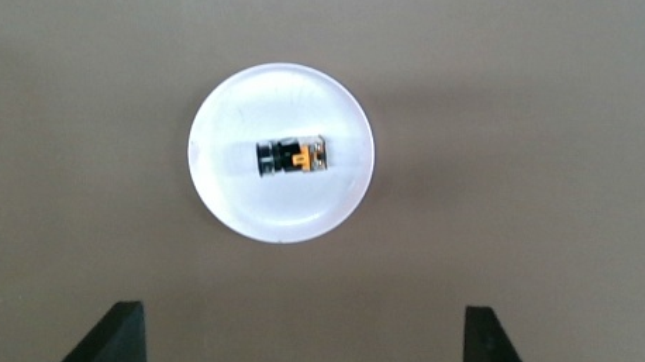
fingertips → the orange switch at pixel (293, 155) (cm) = 36.5
L/R of the small pink plate at pixel (228, 192) w.r.t. gripper = left
camera range to the small pink plate at pixel (228, 192) (cm) = 56.4
